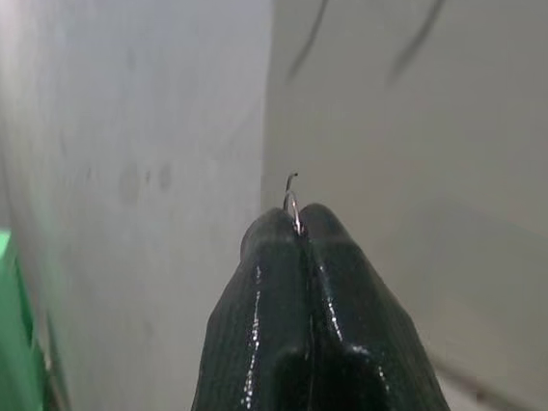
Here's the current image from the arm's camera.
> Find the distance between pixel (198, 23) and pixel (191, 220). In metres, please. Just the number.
0.157
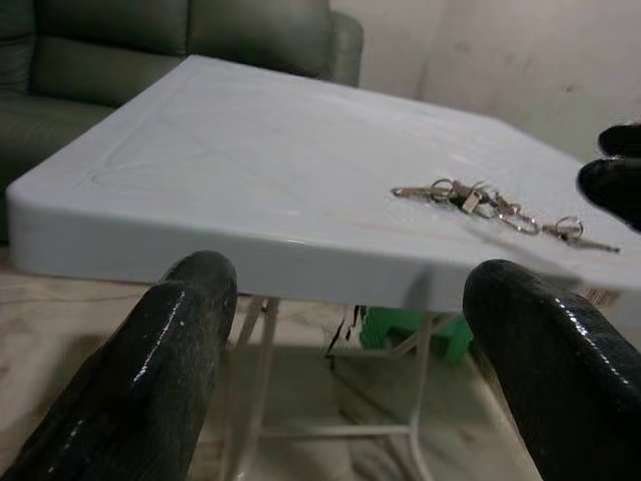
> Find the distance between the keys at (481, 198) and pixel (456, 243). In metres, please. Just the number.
0.094
